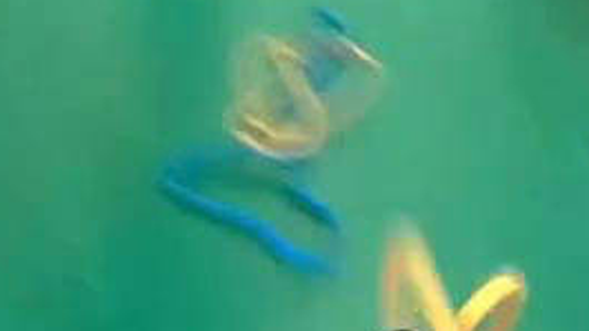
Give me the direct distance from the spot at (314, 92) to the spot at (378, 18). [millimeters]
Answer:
Close to 63 mm.
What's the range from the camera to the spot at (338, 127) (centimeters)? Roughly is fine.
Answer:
Depth: 31 cm.
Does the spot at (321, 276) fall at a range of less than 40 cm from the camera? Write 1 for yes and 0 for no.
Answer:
1
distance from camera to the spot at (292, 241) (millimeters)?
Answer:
I'd say 273 mm.
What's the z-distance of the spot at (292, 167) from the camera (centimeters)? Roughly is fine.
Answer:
30 cm or so.
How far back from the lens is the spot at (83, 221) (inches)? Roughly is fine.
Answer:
It's 11 in away.
